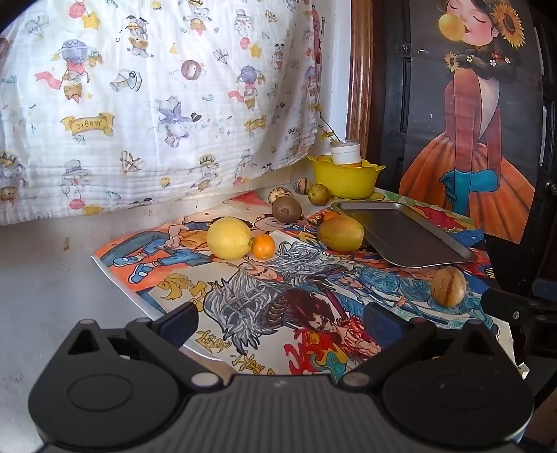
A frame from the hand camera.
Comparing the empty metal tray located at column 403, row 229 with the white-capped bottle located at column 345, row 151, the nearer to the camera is the empty metal tray.
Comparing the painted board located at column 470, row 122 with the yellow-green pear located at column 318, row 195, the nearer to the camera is the yellow-green pear.
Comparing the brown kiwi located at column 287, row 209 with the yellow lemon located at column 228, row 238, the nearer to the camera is the yellow lemon.
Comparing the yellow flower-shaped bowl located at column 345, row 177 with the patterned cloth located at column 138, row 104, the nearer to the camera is the patterned cloth.
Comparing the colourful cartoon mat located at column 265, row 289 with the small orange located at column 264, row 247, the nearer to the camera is the colourful cartoon mat.
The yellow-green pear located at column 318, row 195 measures 5 centimetres across.
